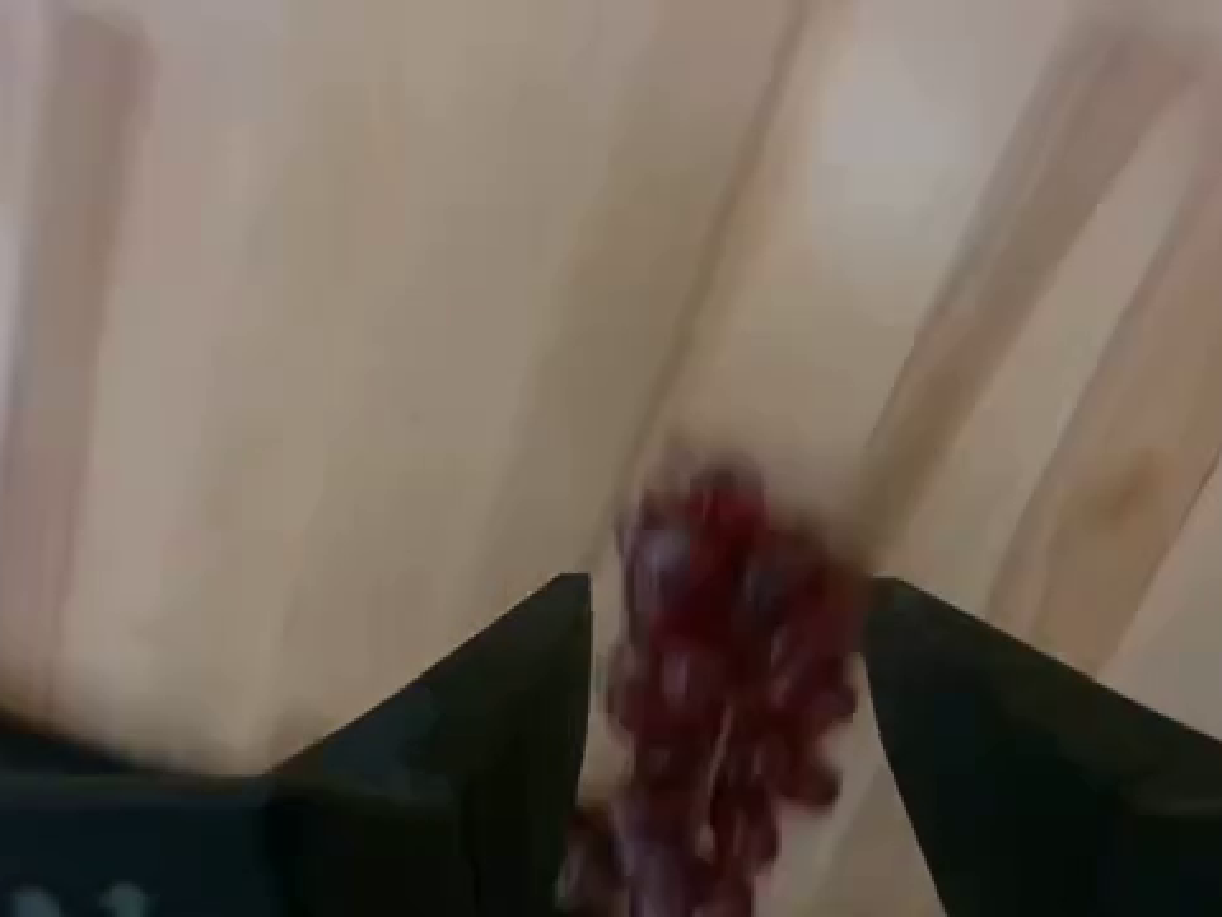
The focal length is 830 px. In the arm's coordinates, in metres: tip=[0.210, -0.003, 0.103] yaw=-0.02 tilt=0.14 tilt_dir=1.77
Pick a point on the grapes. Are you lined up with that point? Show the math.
Grapes: pixel (724, 676)
Going straight down, the gripper lands at: (711, 457)
Error right in the picture ≈ 0.002 m
Error up in the picture ≈ -0.042 m
Picture right, in the arm's axes = (cos(yaw), sin(yaw)) = (cos(-0.02), sin(-0.02)) = (1.000, -0.020)
Picture up, in the arm's axes = (-sin(yaw), cos(yaw)) = (0.020, 1.000)
Move = error right * picture right + error up * picture up = 0.002 * (1.000, -0.020) + (-0.042) * (0.020, 1.000) = (0.001, -0.042) m
Target = tip + move = (0.210, -0.003) + (0.001, -0.042) = (0.211, -0.045) m
Distance to move = sqrt(0.001^2 + (-0.042)^2) = 0.042 m
Lined up (within 0.02 m)? 0.042 >= 0.02, so no
